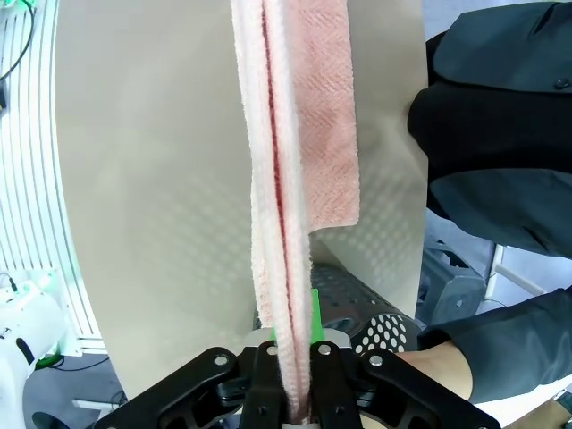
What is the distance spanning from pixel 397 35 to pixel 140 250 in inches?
21.01

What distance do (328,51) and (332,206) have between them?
22.4 centimetres

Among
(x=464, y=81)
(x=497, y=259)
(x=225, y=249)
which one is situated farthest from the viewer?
(x=497, y=259)

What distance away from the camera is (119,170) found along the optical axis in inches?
17.03

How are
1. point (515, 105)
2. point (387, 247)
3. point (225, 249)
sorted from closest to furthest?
point (515, 105) → point (225, 249) → point (387, 247)

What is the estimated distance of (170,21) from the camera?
1.266 ft

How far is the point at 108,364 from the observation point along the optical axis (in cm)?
155.9

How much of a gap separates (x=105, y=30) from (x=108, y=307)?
448mm

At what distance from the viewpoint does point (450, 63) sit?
0.401m

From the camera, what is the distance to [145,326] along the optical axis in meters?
0.504

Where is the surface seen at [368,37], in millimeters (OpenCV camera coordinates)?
(126, -283, 437)

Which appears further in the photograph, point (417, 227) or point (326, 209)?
point (417, 227)

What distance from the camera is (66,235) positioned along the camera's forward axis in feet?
1.913

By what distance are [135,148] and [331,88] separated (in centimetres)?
29.2

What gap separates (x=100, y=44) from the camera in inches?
14.77

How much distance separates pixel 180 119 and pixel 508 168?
43.9 centimetres

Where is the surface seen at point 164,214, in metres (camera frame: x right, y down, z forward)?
(-0.183, -0.010, 0.462)

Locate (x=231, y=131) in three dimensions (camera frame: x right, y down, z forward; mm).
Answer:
(-80, -127, 447)

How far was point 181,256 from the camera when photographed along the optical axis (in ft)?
1.583

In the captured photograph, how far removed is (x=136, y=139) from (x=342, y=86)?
0.305 metres

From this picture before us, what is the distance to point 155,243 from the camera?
0.471 metres

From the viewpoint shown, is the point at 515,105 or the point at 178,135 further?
the point at 178,135

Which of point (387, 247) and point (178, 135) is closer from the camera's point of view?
point (178, 135)
